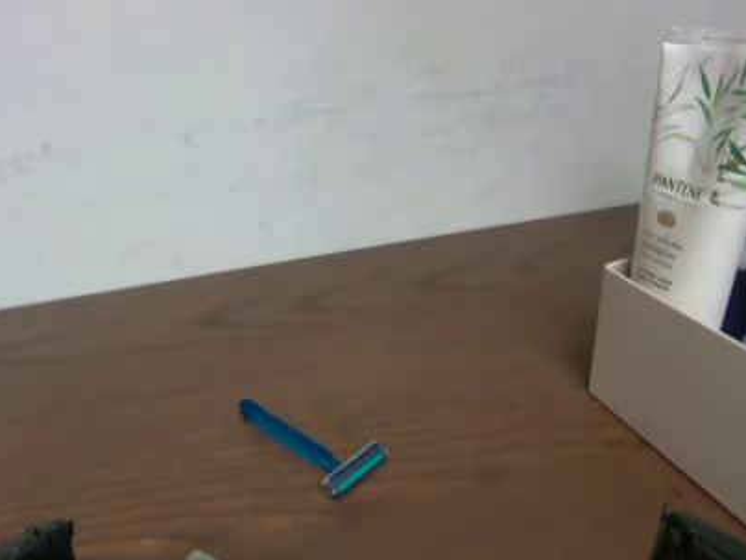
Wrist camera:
the white shampoo tube located at (726, 73) z-depth - 26 centimeters
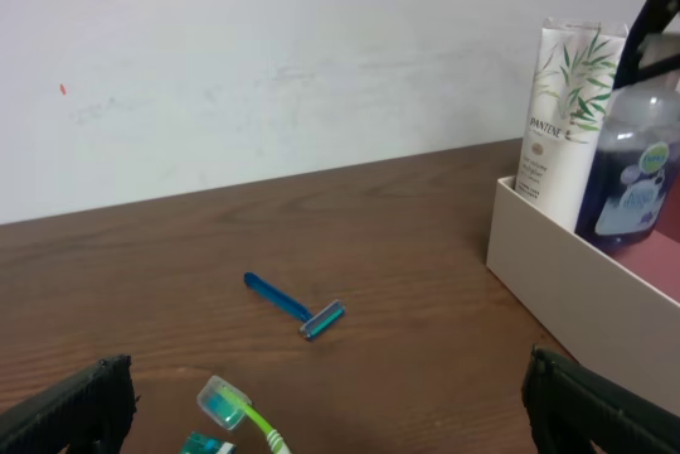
the blue razor located at (319, 322) z-depth - 34 centimeters
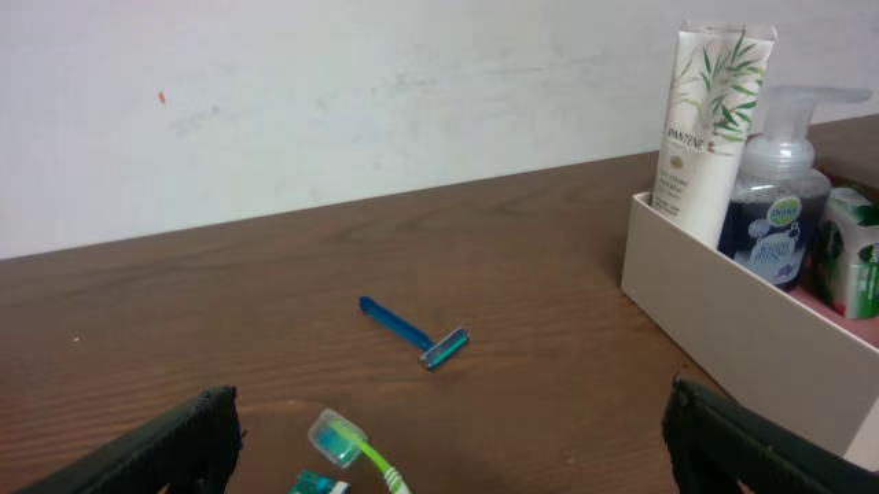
the white shampoo tube located at (724, 50) z-depth - 26 centimeters
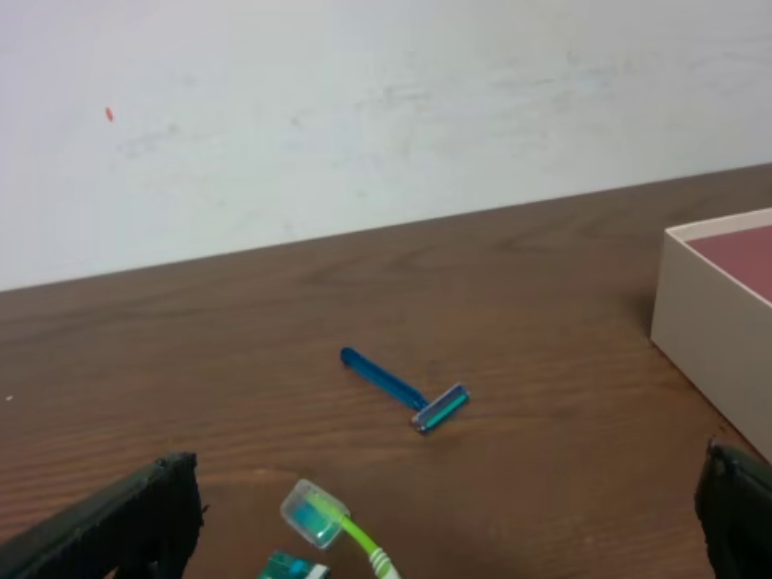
the blue razor located at (431, 412) z-depth - 33 centimeters
